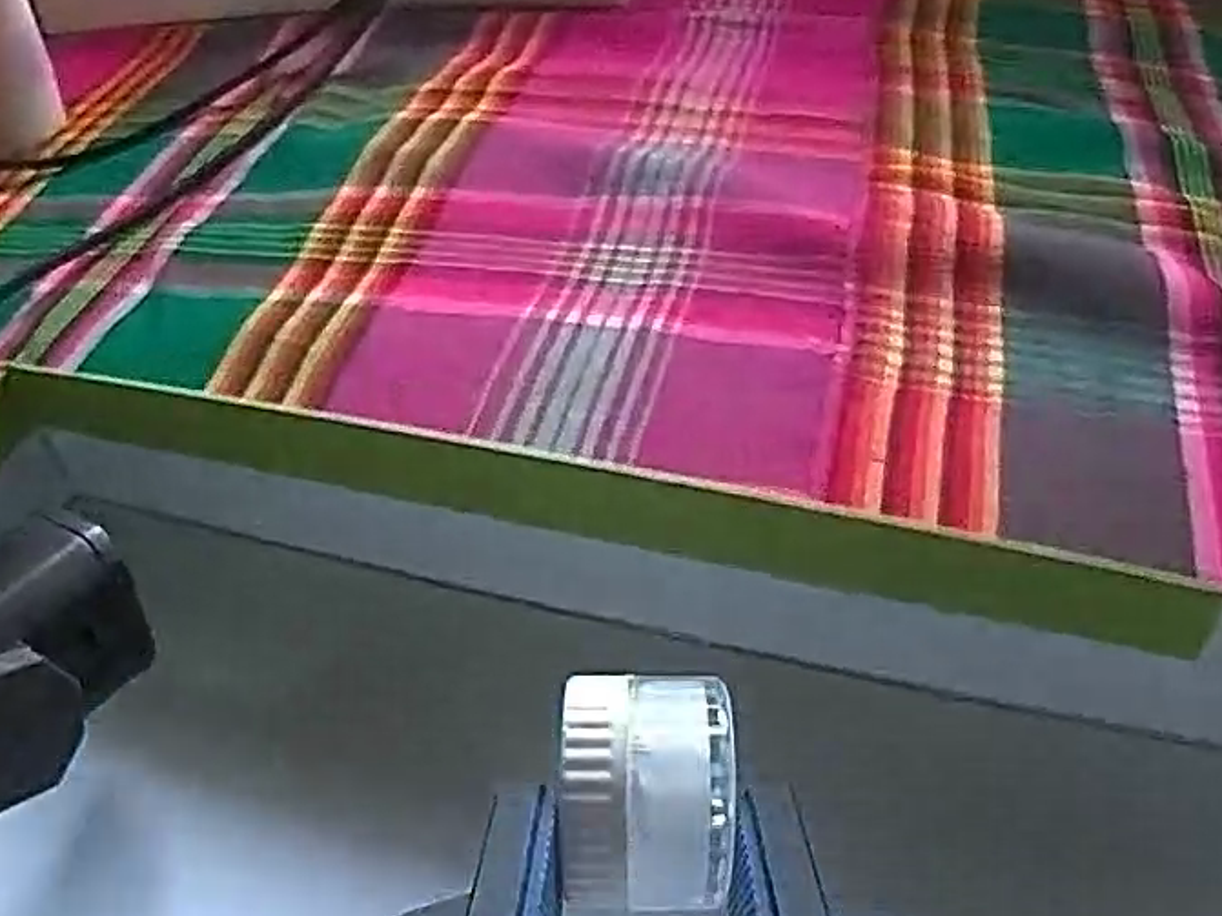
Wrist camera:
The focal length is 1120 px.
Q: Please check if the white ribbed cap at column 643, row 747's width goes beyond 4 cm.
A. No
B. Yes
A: A.
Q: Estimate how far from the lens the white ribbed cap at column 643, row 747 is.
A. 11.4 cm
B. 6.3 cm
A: A.
